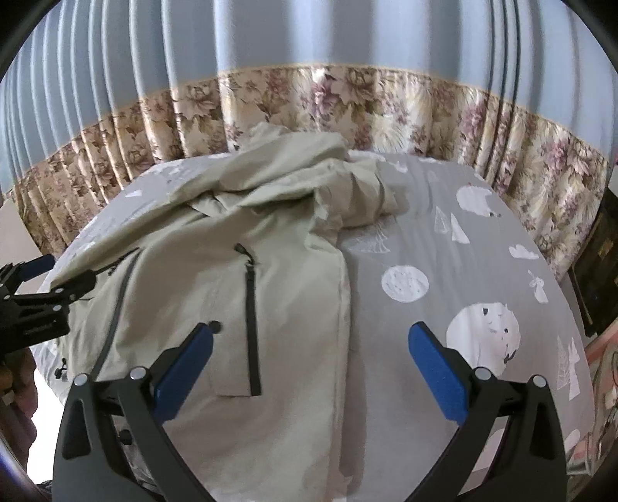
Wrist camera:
**Which one is closer to the lens, the jacket near x=270, y=247 or the spot at x=218, y=102, in this image?**
the jacket near x=270, y=247

**Where along the depth axis is the spot at x=227, y=333, counting from the camera?**
about 0.216 metres

**How far away from the viewer does the spot at x=190, y=98 sit?**
about 0.550 metres

**closer to camera: the spot at x=445, y=260 or the spot at x=205, y=145?**
the spot at x=445, y=260

**Is the bare sheet near x=444, y=251 more remote from the camera than the spot at x=364, y=85?**
no

